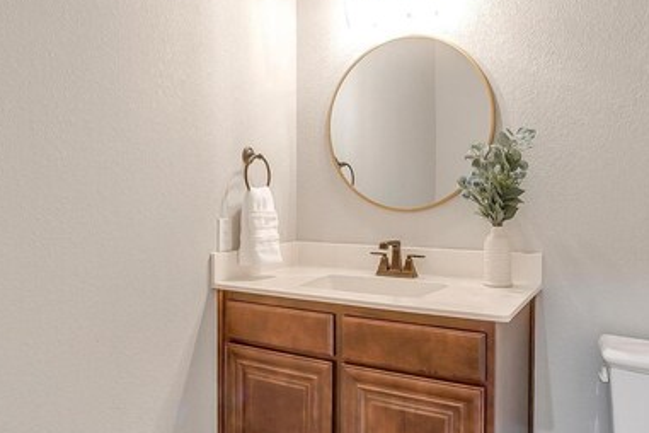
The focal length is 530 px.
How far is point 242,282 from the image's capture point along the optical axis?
1950 millimetres

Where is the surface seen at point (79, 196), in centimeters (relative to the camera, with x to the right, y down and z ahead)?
(-68, -5, 144)

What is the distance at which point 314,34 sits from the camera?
2.37 m

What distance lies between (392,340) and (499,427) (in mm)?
374

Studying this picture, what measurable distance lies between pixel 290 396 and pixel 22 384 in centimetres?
82

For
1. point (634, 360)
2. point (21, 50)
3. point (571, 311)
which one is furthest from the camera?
point (571, 311)

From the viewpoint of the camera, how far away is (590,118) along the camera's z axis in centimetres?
184

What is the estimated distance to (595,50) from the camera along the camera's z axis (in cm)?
183

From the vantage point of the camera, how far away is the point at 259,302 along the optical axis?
185 centimetres

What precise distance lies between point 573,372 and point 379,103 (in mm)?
1243

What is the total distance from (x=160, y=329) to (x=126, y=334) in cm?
14

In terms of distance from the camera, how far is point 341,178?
2.31 m

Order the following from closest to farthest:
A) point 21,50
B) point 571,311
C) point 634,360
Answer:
point 21,50 < point 634,360 < point 571,311

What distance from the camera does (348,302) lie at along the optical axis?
1.66m

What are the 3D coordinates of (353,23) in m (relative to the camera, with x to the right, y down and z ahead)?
(0.12, -0.84, 2.27)

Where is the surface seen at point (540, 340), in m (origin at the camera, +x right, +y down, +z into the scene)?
(0.77, 0.44, 1.93)

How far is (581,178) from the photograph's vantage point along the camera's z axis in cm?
186

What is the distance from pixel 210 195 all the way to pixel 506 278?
1088mm

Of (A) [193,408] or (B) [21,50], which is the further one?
(A) [193,408]

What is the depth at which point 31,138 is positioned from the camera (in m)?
1.31

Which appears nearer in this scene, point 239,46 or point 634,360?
point 634,360

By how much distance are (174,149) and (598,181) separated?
1.44 m
